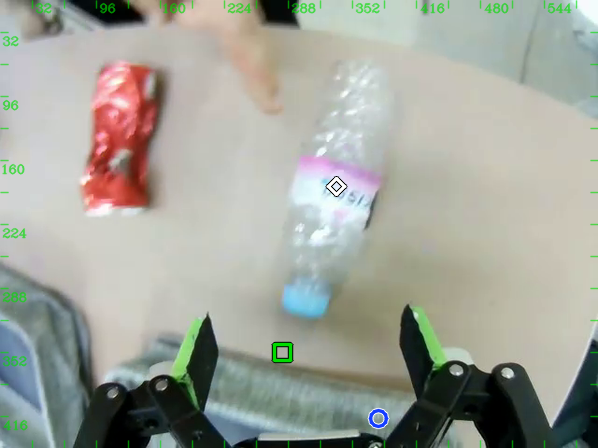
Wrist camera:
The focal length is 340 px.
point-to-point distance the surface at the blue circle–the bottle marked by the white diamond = 0.158 m
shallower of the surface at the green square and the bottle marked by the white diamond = the bottle marked by the white diamond
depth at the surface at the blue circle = 0.206 m
